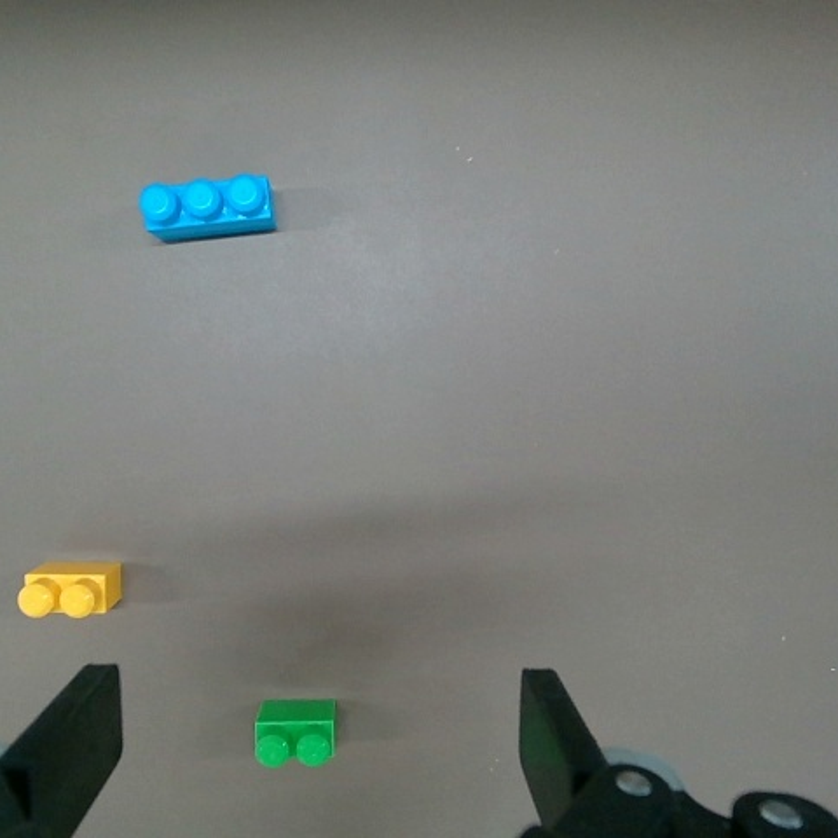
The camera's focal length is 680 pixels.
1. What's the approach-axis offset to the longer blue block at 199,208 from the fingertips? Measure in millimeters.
roughly 342 mm
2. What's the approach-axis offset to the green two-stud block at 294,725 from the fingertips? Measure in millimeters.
roughly 354 mm
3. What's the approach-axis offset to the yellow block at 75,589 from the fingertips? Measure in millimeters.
roughly 336 mm
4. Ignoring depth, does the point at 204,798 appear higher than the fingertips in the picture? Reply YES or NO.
NO
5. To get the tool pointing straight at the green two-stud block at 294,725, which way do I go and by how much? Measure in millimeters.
left by 48 mm; down by 207 mm
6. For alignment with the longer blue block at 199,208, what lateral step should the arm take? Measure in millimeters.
left by 111 mm
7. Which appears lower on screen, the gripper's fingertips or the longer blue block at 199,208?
the gripper's fingertips
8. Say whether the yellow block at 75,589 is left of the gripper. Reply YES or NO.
YES
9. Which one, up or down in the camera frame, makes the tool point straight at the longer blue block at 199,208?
up
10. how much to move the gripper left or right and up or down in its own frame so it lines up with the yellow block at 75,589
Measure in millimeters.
left by 210 mm; down by 90 mm
